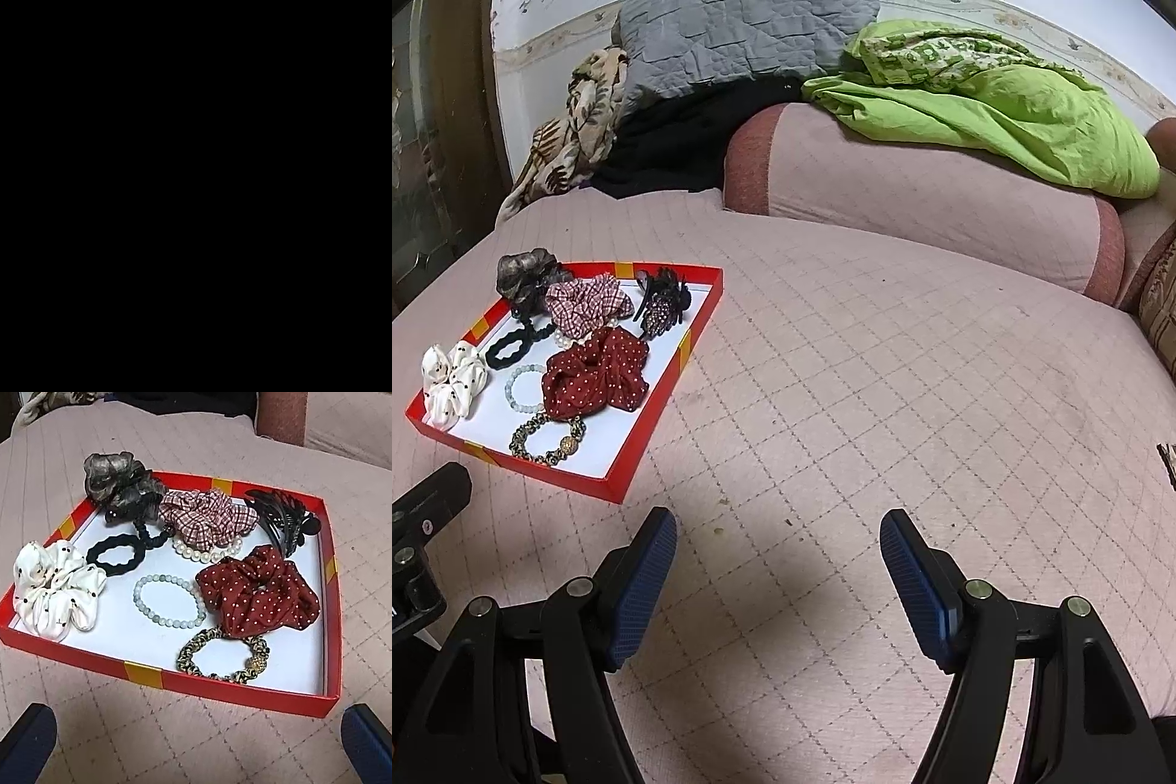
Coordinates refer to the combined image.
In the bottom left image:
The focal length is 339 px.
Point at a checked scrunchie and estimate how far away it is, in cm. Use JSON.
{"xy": [207, 516], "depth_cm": 31.9}
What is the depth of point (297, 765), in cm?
19.6
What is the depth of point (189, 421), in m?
0.59
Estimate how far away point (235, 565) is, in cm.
27.2
